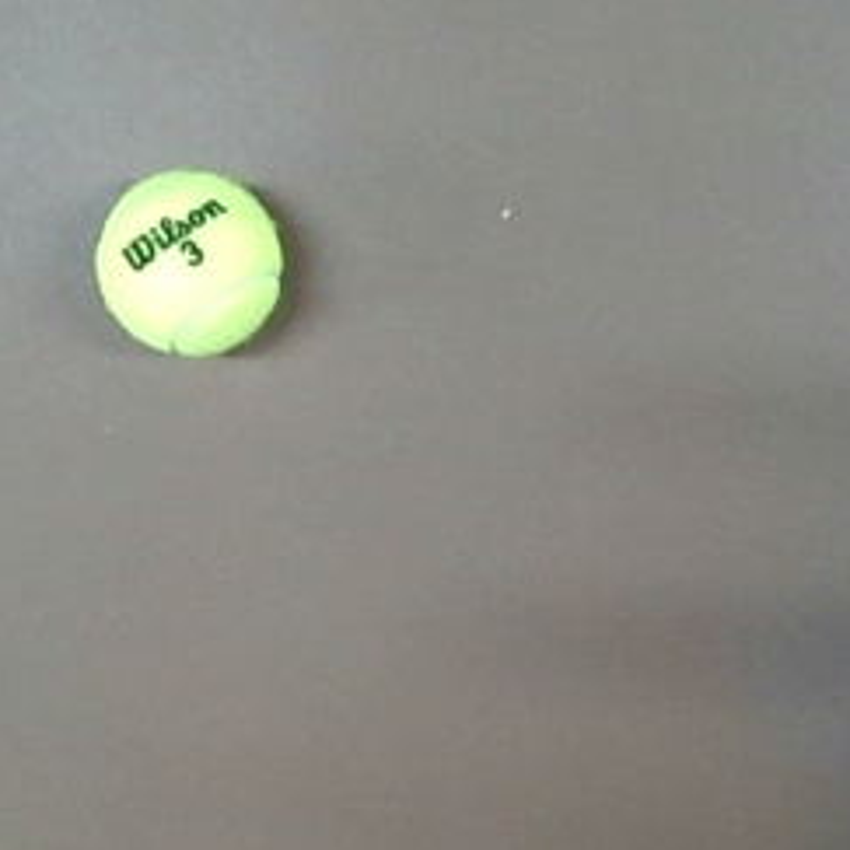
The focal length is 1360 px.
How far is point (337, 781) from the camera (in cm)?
58.8
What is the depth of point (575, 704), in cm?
57.8
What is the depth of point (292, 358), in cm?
55.1
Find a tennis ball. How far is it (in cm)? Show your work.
Location: (187, 250)
Edge pixels: (96, 264), (281, 264)
Size in pixels = 281 − 96 = 185 px
Real size ≈ 6.8 cm
Distance = focal length × real size ÷ size in pixels = 1360 × 6.8 ÷ 185 = 50.0 cm
